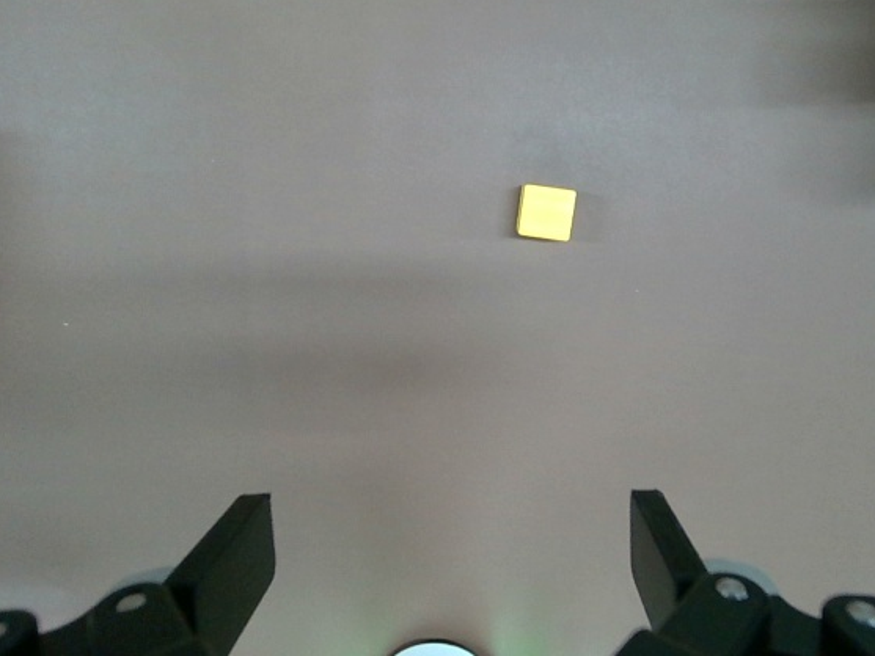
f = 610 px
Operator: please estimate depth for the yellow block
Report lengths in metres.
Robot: 0.588
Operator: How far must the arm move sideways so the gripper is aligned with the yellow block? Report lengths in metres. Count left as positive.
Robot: -0.066
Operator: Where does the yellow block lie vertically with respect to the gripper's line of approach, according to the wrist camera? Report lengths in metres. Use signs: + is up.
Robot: +0.081
